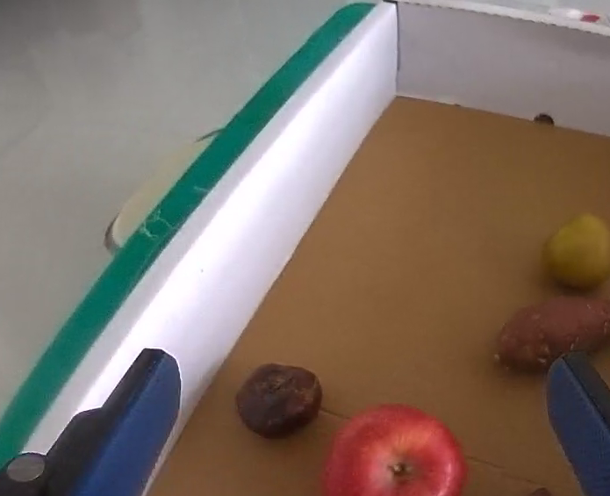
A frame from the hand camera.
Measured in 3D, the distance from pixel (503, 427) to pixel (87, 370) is 0.21 m.
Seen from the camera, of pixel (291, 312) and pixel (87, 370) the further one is pixel (291, 312).
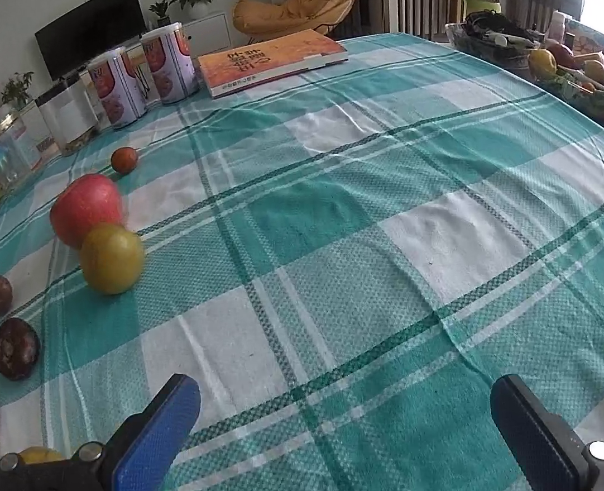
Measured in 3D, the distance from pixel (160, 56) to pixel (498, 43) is 0.64 m.
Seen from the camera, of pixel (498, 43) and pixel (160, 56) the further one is pixel (498, 43).
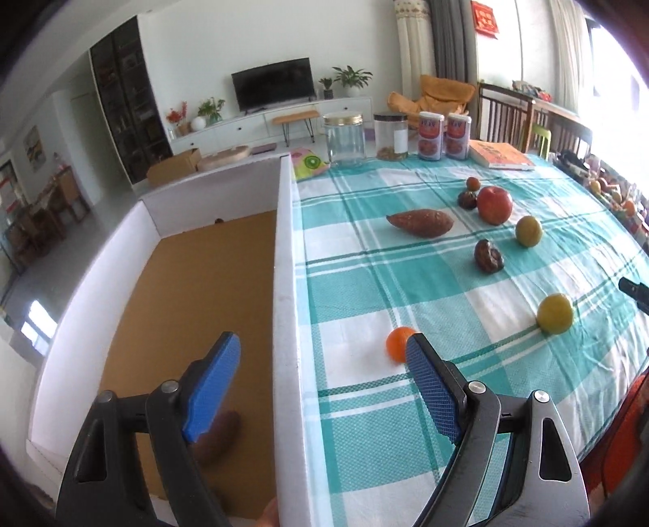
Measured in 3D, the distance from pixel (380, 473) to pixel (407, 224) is 0.31 m.
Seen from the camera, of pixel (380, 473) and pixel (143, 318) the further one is pixel (143, 318).
